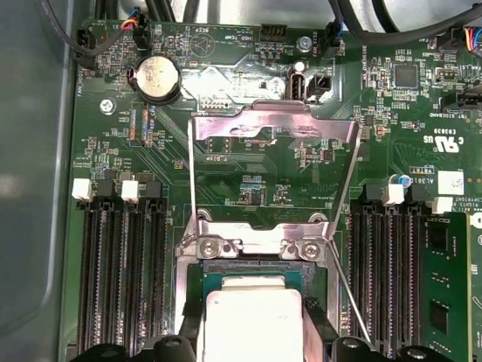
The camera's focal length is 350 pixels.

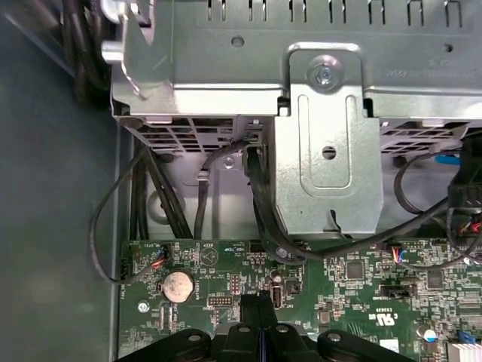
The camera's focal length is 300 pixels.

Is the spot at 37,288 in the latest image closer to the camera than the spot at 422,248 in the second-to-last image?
yes
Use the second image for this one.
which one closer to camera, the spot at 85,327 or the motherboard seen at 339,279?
the spot at 85,327
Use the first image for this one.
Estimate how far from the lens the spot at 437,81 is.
around 17.4 centimetres
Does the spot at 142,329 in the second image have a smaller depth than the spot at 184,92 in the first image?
no
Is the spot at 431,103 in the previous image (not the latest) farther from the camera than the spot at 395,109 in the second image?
yes
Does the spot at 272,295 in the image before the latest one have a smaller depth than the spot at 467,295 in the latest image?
yes
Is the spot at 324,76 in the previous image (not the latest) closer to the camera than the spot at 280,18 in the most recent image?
no
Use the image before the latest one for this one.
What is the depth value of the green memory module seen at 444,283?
around 14.8 centimetres
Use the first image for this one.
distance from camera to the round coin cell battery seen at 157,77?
around 16.1 centimetres
